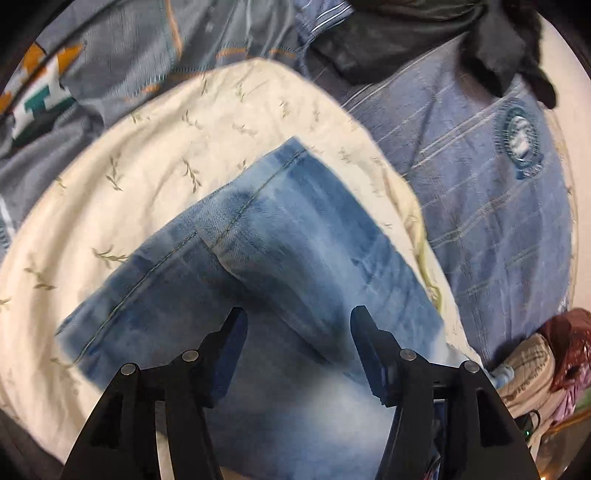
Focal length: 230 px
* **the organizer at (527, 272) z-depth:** Not visible
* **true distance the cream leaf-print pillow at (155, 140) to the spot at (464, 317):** 493 mm
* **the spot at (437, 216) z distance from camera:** 267 mm
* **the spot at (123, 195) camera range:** 113 mm
